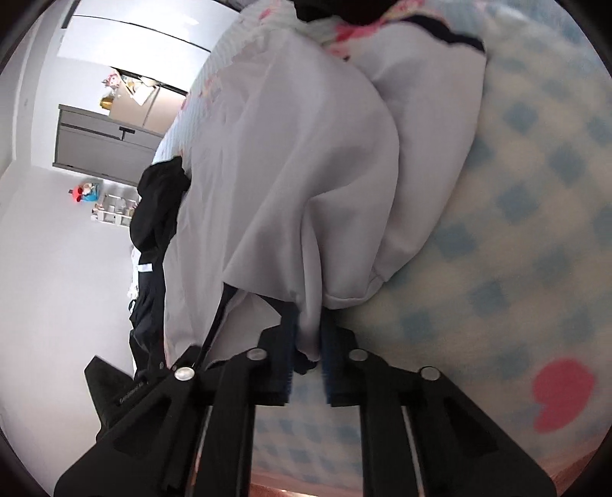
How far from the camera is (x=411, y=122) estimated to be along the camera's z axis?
0.10 m

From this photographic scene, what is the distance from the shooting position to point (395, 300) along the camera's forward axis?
9.8 cm

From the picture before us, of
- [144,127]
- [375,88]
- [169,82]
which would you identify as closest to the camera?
[375,88]

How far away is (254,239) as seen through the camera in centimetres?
11.8

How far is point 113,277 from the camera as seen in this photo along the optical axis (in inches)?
72.67

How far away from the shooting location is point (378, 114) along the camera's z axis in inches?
4.09

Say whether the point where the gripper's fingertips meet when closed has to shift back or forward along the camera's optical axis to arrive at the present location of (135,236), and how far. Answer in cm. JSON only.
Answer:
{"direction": "forward", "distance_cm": 30.9}

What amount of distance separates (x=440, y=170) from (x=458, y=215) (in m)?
0.02

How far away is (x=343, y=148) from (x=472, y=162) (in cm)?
6.0

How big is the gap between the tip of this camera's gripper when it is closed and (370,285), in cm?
4.2

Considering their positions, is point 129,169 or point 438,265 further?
point 129,169

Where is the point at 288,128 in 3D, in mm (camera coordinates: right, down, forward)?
(-10, -78, 138)

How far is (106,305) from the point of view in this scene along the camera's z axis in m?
1.68

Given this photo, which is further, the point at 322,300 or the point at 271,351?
the point at 322,300

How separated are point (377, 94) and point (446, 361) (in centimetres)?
14.0

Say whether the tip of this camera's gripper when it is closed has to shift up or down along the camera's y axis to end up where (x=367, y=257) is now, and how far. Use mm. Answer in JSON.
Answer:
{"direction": "up", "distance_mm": 33}

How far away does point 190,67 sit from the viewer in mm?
1297

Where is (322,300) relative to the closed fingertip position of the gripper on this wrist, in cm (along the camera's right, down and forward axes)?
(0.8, -1.1, -1.7)

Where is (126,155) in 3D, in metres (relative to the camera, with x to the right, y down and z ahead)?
(-2.145, -1.117, 2.052)

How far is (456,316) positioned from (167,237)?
0.48 metres

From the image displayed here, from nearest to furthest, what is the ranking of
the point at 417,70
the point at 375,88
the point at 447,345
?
the point at 447,345 < the point at 417,70 < the point at 375,88

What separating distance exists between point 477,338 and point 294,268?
88 millimetres

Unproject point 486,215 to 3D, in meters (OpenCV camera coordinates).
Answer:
(0.070, -0.013, 0.070)

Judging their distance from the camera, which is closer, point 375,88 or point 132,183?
point 375,88

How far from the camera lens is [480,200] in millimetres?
72

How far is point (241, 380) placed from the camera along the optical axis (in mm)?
63

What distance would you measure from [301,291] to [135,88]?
2.27 meters
